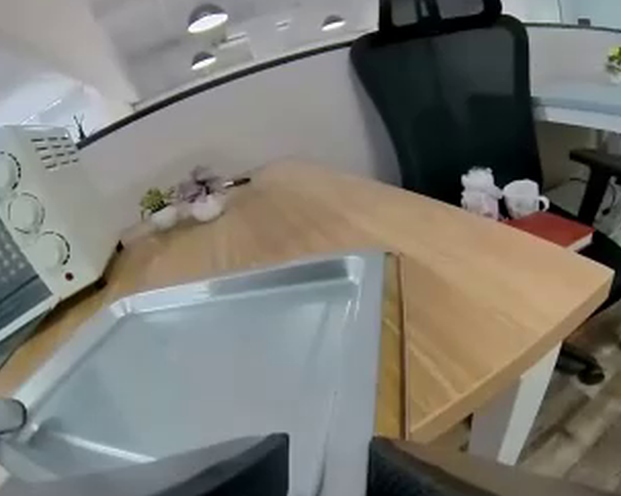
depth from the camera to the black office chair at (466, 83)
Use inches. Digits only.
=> 30.3
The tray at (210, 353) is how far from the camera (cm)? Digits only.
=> 20.4
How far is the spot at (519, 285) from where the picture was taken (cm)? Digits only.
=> 17.8
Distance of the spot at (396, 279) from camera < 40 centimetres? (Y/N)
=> Y
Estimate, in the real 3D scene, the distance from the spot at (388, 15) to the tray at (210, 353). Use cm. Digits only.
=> 90.9
